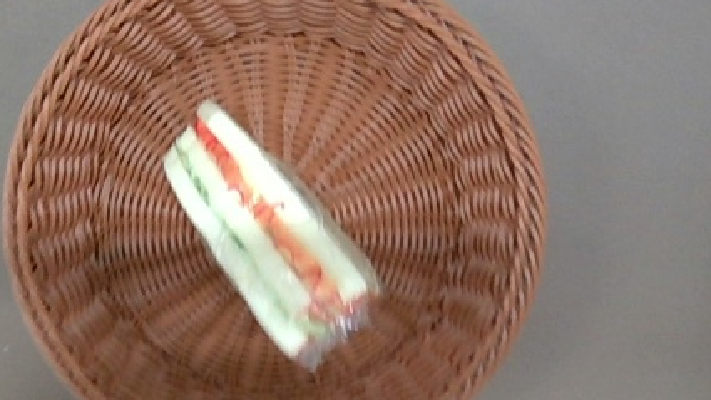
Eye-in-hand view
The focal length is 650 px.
Is it a mistake to try to cover the basket at [82, 357] with a cloth cut exactly to the outline of the sandwich?
A. no B. yes
B
Could a hand that only just wraps around the sandwich manage to wrap around the basket at [82, 357]?
A. no B. yes
A
